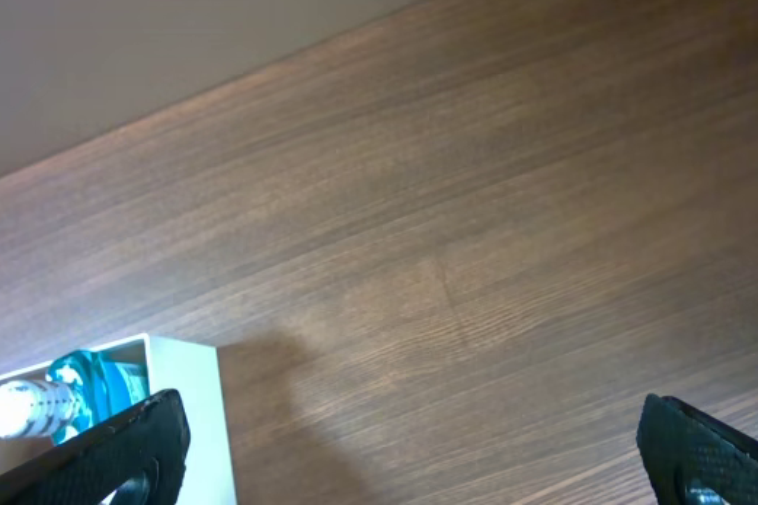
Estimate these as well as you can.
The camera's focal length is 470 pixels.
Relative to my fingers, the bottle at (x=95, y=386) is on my left.
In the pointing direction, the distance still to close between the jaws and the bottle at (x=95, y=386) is 16.9 centimeters.
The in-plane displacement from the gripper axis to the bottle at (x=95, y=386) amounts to 22.0 centimeters left and 14.5 centimeters down.
